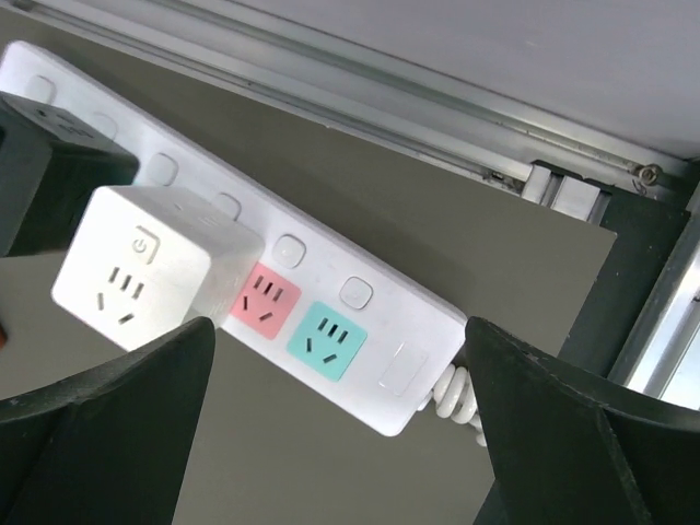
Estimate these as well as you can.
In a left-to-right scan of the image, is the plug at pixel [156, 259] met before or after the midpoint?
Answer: before
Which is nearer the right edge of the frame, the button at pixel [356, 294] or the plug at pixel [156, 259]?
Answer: the button
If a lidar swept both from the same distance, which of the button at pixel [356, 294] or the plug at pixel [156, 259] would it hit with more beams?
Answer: the plug
